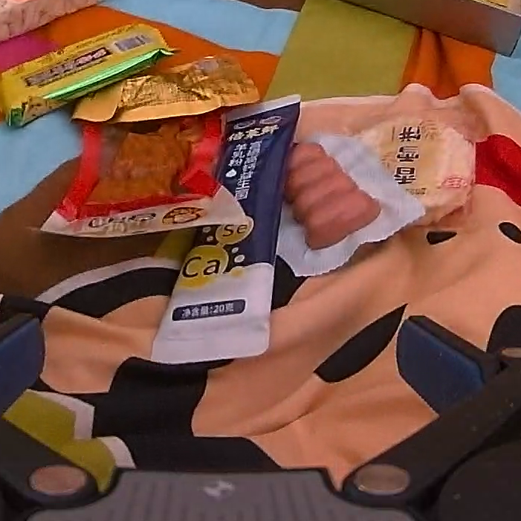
(1) Moving leftward in the image from the round rice cracker, is the gripper heading toward or away from the gold packet at (170, 95)?
Solution: toward
(2) From the camera's viewpoint, should the navy-white sachet at (238, 229) be moved left or right to close the sideways gap to the orange-white wafer pack at (14, 6)?
Solution: left
(3) With the origin at the sausage pack at (327, 203) and x increasing to the left in the image, is the navy-white sachet at (238, 229)'s x coordinate negative or positive?
Solution: positive
(4) Should a planner that only sees the right half of the picture be able to grasp the round rice cracker?
Solution: yes
(5) If the arm picks up the sausage pack at (327, 203) and sets it down on the yellow-green bar, is its sideways motion in the image rightward?
Solution: no
